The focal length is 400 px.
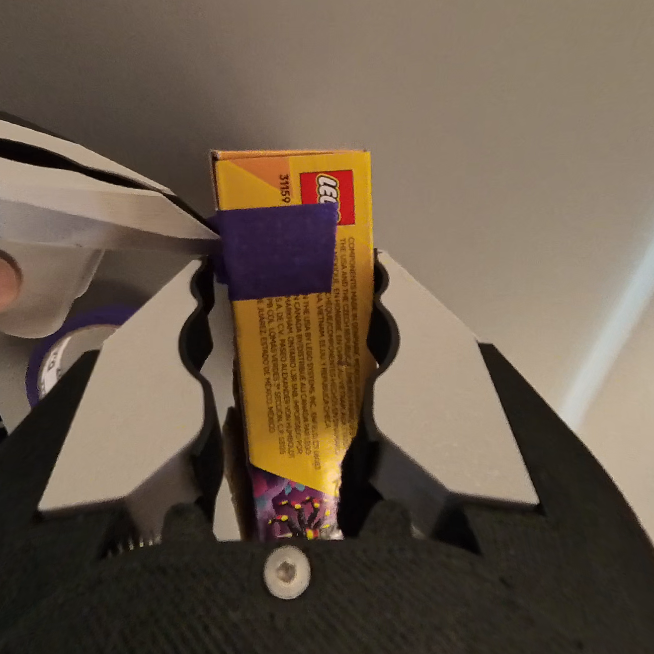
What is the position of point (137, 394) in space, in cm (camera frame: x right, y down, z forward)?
(-3.8, 1.3, 7.8)

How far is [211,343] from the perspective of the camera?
11.5cm

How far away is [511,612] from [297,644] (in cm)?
2.5

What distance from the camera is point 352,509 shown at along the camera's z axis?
5.40 inches

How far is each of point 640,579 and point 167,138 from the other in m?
0.266

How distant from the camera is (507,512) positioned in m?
0.066

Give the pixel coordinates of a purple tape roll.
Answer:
(64, 354)

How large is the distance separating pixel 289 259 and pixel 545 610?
0.285 feet

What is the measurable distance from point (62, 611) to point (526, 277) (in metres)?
0.319

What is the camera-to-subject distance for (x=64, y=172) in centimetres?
10.7

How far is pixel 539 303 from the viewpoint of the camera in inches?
12.33

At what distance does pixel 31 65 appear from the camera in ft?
0.665

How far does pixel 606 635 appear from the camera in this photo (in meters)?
0.055

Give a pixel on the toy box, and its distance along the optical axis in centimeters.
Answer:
(302, 333), 11.8 centimeters

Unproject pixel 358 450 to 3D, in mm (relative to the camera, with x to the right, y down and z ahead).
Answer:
(8, 38, 133)

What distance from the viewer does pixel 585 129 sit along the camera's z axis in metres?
0.282
